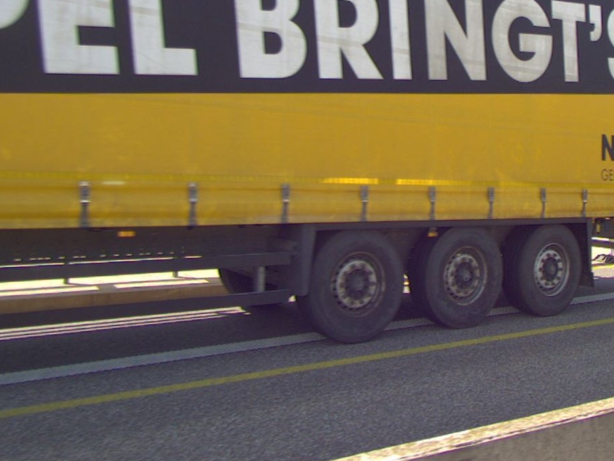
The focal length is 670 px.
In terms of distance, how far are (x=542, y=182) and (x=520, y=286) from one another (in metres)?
1.16

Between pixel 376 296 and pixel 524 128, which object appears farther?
pixel 376 296

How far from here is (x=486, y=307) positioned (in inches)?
303

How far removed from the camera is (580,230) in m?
7.78

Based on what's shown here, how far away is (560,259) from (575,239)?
0.29 m

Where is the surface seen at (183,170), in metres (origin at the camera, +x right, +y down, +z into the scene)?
(-0.94, -0.46, 5.42)

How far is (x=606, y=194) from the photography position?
7769mm

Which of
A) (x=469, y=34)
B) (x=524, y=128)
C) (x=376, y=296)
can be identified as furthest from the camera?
(x=376, y=296)

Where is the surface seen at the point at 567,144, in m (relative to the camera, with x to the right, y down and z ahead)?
(3.03, -0.95, 7.42)

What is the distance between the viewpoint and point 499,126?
688 cm

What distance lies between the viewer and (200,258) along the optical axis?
8.11 metres

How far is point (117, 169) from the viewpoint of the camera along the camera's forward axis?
205 inches

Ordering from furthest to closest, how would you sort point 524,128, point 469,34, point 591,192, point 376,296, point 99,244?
point 376,296 → point 591,192 → point 524,128 → point 469,34 → point 99,244

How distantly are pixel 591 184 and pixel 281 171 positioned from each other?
4.00m

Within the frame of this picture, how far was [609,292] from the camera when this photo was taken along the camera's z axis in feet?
26.4

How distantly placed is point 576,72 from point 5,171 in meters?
5.86

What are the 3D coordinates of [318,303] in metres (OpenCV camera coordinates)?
(0.16, 0.81, 7.88)

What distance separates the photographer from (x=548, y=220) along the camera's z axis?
8.19m

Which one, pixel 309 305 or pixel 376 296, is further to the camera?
pixel 376 296

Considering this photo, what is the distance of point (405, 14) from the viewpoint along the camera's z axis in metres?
6.29

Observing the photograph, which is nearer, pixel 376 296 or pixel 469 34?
pixel 469 34

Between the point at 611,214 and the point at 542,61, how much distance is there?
2074 millimetres

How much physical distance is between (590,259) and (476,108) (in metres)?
2.62
